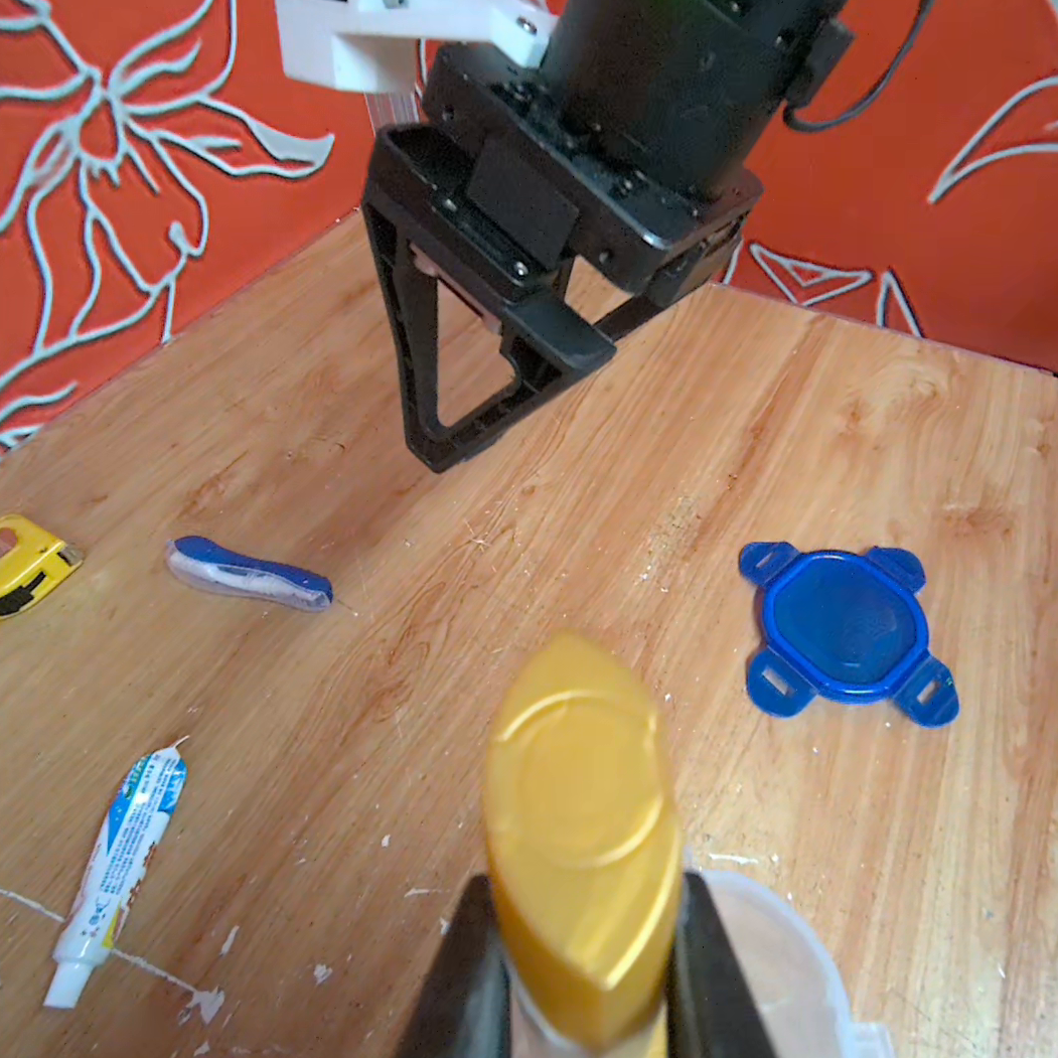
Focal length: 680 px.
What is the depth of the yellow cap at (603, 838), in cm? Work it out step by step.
Physical size ≈ 2.3 cm
Edge pixels: (489, 851), (681, 830)
Size in pixels = sqrt((681 - 489)^2 + (851 - 830)^2) = 193 px
Depth = focal length * physical size / size in pixels = 680 * 2.3 / 193 = 8.1 cm
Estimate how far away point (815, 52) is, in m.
0.154
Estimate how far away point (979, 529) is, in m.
0.406
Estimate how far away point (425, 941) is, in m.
0.280
